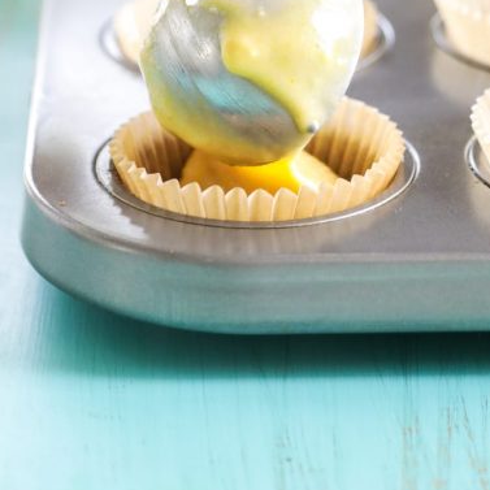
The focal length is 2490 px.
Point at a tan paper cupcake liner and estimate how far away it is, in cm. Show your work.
Pixel: (334, 146)
Edge pixels: (121, 177), (400, 161)
Span in the image = √((400 − 121)² + (177 − 161)²) = 279 px
Actual span ≈ 6.8 cm
Distance from the camera = focal length × actual span / span in the image = 2490 × 6.8 / 279 = 60.7 cm
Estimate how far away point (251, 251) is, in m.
0.563
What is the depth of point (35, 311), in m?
0.596
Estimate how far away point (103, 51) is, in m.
0.690
